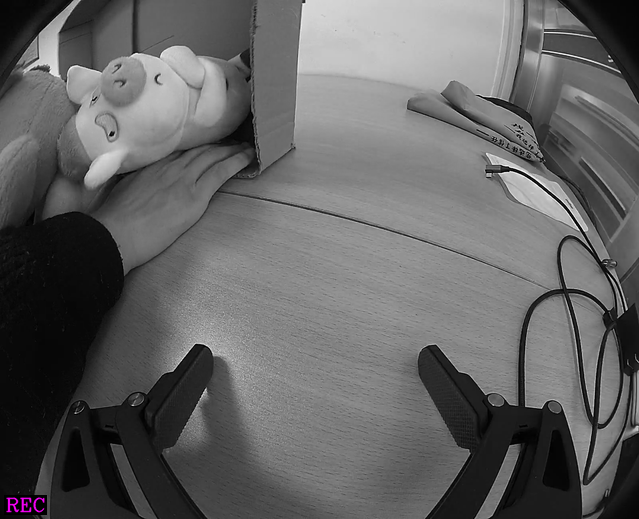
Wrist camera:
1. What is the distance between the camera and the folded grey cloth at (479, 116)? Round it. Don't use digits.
Thirty-three centimetres.
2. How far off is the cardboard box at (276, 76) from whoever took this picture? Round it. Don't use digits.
Fifteen centimetres.
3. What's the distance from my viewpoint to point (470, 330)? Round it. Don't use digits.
Twelve centimetres.
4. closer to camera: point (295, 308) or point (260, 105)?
Point (295, 308).
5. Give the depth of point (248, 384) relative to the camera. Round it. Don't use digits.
Eleven centimetres.
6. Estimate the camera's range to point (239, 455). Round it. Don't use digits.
Nine centimetres.
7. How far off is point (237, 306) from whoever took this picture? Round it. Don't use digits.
Thirteen centimetres.
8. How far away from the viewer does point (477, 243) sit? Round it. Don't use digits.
Sixteen centimetres.
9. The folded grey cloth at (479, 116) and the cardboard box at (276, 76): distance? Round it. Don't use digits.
Forty-two centimetres.
